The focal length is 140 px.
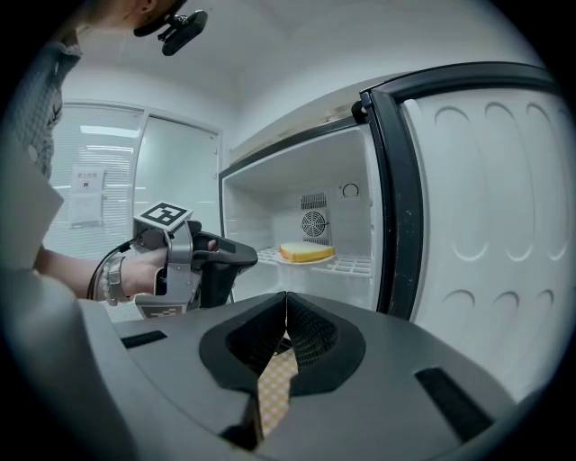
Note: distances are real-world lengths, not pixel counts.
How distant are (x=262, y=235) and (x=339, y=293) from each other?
32.7 centimetres

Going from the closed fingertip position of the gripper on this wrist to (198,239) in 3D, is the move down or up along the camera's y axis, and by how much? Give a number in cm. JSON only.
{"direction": "up", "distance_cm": 3.6}

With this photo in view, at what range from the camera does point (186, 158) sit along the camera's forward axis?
1.166m

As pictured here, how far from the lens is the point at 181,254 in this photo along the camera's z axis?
0.132m

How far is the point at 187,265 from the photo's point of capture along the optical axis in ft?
0.451

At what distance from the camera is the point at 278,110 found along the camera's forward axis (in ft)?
3.748

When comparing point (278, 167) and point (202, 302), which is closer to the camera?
point (202, 302)

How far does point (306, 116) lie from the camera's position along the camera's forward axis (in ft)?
3.630

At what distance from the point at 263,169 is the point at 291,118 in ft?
4.139

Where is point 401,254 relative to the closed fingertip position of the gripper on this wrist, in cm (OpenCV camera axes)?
(11.7, -2.7, 0.2)

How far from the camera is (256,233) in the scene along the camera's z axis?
1.500ft

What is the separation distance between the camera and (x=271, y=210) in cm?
51.5

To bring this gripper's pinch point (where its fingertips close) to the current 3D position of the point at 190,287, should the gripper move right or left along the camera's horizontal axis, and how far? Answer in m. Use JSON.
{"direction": "left", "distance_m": 0.111}

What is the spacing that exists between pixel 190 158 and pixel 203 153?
187 millimetres

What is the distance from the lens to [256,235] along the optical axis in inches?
17.99

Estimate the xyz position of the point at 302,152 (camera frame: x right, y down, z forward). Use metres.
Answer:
(0.027, -0.140, 0.234)

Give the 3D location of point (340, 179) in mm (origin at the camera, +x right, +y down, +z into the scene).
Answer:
(152, -141, 372)

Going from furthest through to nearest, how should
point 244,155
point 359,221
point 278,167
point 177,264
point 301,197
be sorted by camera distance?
point 244,155, point 301,197, point 359,221, point 278,167, point 177,264

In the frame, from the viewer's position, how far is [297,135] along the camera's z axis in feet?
0.711

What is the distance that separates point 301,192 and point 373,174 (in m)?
0.301

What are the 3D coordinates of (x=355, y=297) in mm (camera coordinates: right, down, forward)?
(206, 214, 366)

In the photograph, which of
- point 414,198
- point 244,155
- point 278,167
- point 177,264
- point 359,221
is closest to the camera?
point 414,198

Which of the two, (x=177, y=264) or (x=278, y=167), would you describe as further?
(x=278, y=167)

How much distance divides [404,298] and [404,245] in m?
0.056

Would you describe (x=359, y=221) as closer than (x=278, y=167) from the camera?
No

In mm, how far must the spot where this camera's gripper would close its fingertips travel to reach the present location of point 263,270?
389

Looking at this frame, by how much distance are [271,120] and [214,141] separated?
0.777m
